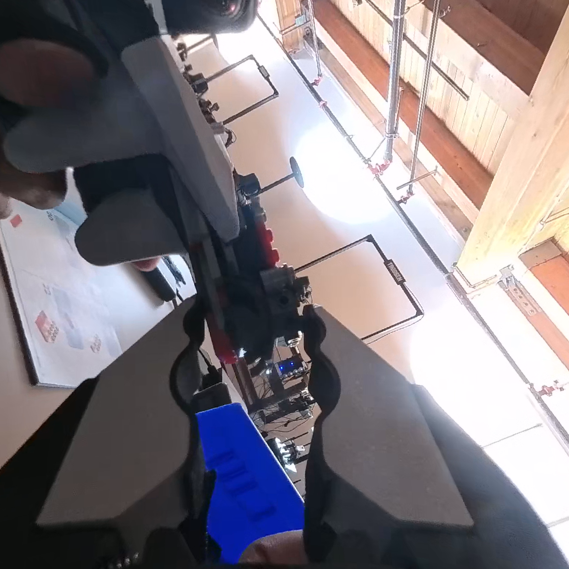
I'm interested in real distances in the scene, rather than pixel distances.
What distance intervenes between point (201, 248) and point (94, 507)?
86mm

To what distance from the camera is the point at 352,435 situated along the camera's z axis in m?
0.077

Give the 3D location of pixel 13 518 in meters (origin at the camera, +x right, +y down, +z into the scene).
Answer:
(-0.046, 0.039, 0.054)

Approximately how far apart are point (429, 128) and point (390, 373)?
4.967 m

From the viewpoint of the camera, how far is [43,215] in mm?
343

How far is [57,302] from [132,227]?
0.572 feet

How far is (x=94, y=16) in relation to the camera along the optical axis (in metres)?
0.126

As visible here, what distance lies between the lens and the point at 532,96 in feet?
7.903

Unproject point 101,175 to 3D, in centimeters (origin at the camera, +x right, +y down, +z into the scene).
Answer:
(-8.4, -4.8, 17.3)

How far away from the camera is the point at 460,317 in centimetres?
409.4

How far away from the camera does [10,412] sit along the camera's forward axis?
19.6cm

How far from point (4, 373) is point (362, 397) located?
0.223m

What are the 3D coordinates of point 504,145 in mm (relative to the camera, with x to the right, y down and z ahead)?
(1983, -1206, 3783)

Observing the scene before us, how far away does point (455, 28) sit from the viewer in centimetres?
339.0

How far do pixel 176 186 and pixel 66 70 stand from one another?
0.146 ft

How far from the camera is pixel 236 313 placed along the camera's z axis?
12.6 centimetres

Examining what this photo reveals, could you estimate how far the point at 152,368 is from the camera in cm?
9.2
